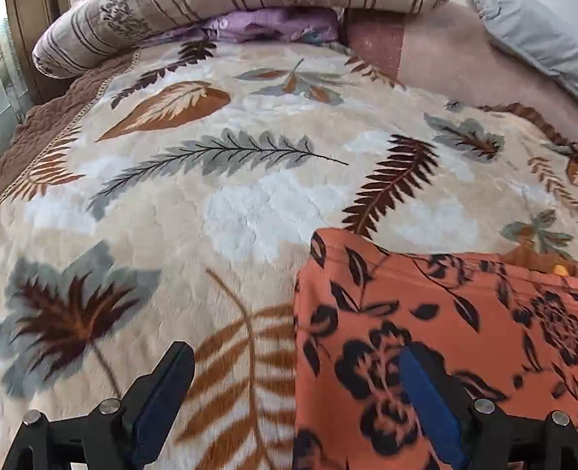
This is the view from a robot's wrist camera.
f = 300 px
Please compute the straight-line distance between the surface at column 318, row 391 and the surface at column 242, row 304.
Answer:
~7.8 cm
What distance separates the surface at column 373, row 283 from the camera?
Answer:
~17.9 cm
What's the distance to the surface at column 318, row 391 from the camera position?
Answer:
~12.9 cm
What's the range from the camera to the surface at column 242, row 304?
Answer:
~18.6 cm
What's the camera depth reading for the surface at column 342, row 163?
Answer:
~29.0 cm
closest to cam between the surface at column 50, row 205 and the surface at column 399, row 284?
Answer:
the surface at column 399, row 284
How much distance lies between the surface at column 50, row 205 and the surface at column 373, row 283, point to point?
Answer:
~30.3 cm
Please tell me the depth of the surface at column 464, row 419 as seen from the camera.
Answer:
~5.8 cm
